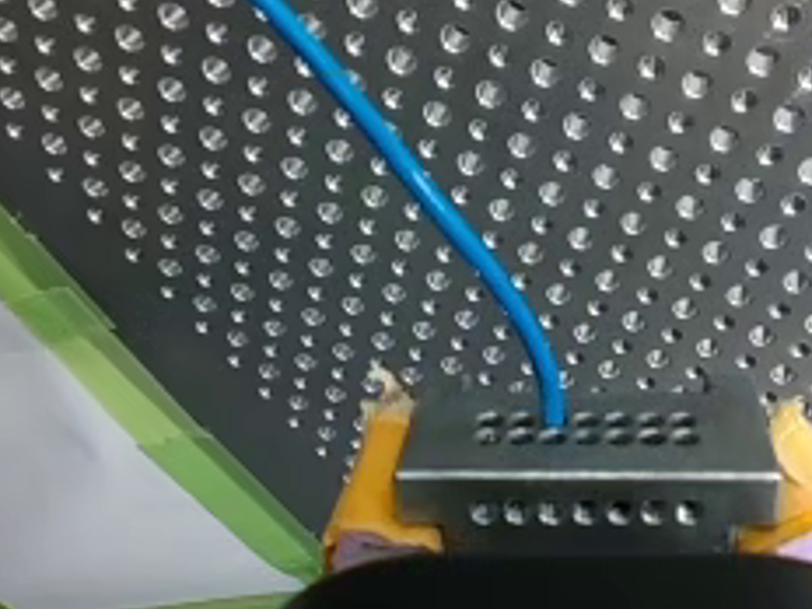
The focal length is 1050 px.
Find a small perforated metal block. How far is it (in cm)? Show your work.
Pixel: (642, 481)
Edge pixels: (397, 479), (774, 464)
Apparent size = sqrt((774 - 397)^2 + (479 - 464)^2) = 377 px
Actual size ≈ 3.9 cm
Depth = focal length * actual size / apparent size = 1050 * 3.9 / 377 = 10.9 cm
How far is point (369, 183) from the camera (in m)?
0.354
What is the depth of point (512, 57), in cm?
31.0
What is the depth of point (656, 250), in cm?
34.8
